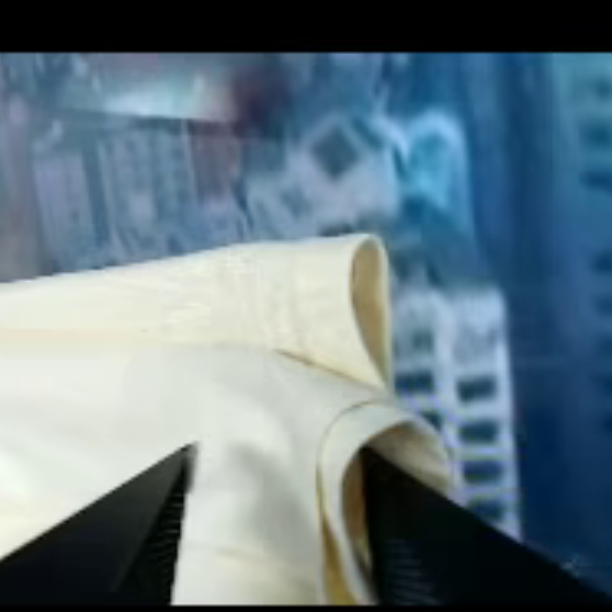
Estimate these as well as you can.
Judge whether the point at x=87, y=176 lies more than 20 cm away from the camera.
Yep.
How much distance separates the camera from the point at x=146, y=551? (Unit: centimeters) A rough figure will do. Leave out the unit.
14
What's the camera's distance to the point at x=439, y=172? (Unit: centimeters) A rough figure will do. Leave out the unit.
20
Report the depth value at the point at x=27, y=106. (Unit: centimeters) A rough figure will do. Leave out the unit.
31
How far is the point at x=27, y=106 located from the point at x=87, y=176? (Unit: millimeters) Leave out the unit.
47
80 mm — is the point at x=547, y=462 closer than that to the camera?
Nope.
